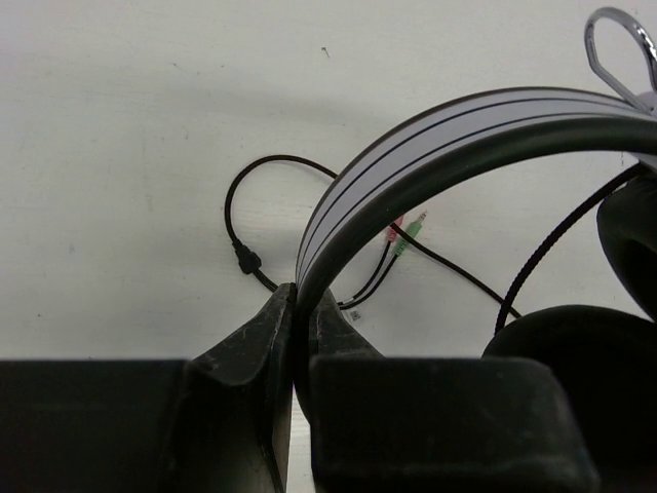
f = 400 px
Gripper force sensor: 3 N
> Between the surface at [528, 305] and the surface at [164, 328], which is at greater depth?
The surface at [528, 305]
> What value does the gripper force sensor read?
The gripper force sensor reads 3 N.
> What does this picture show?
A black gripper is at the curved band of a headset, with its cable lying on a pale surface below.
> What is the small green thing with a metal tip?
An audio plug
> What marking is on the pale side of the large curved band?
Thin dark lines run along its length.
> Estimate depth: the thin black-and-white headband at [451, 134].
4 inches
